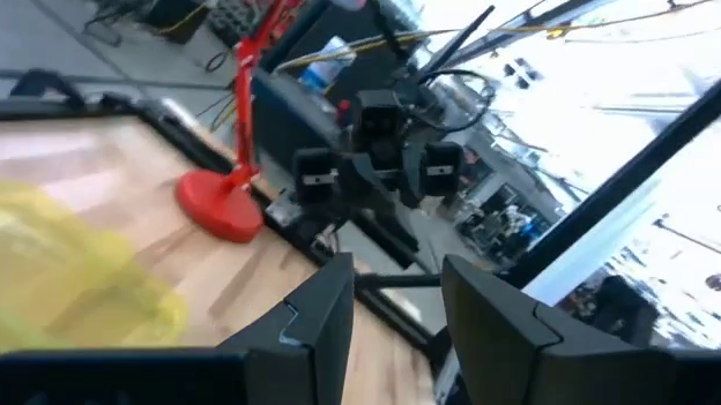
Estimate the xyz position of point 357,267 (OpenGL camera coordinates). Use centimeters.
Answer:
(-0.6, -13.5, -78.1)

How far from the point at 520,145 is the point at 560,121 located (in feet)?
1.442

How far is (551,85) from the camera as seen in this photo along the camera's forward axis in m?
3.649

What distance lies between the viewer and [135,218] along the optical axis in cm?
43.8

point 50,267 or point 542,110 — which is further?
point 542,110

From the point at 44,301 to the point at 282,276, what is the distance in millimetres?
320

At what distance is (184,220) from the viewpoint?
50.6 cm

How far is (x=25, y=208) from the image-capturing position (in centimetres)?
34.2

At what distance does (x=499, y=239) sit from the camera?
398.9 cm

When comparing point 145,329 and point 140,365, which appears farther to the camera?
point 145,329

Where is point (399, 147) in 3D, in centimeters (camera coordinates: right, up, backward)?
(4.4, 6.3, -42.4)

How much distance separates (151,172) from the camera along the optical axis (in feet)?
1.759

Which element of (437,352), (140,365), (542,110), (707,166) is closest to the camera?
(140,365)

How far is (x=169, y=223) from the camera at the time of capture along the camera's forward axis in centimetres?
47.6

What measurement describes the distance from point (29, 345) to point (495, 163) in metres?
4.087

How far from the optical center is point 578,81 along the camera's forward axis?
11.623 feet

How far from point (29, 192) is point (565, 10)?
3.537m

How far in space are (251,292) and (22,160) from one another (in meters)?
0.284

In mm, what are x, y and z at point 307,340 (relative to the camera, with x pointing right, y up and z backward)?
(-8, -22, -59)

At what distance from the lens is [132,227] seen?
0.421m

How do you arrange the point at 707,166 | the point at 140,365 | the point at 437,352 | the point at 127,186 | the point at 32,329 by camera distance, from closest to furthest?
1. the point at 140,365
2. the point at 32,329
3. the point at 127,186
4. the point at 437,352
5. the point at 707,166

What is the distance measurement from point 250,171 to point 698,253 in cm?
350.1

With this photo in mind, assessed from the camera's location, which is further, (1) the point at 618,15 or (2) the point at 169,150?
(1) the point at 618,15
